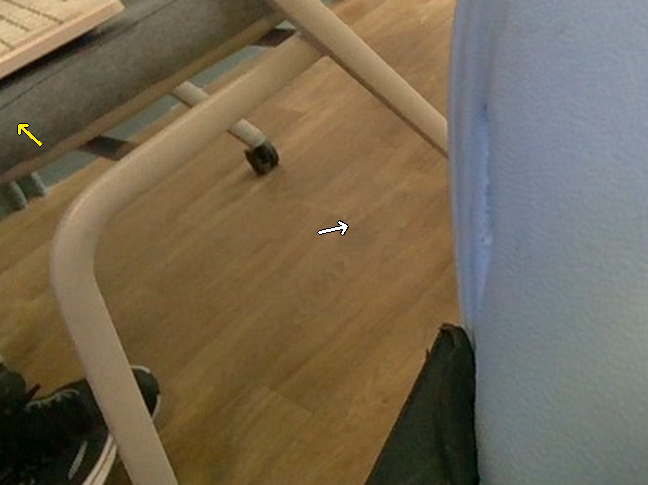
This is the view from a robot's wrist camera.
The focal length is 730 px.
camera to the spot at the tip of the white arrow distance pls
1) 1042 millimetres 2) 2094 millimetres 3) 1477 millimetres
1)
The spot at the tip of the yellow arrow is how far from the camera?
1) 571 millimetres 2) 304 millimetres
1)
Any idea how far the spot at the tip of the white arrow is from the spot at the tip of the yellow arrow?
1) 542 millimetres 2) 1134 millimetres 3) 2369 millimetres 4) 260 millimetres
1)
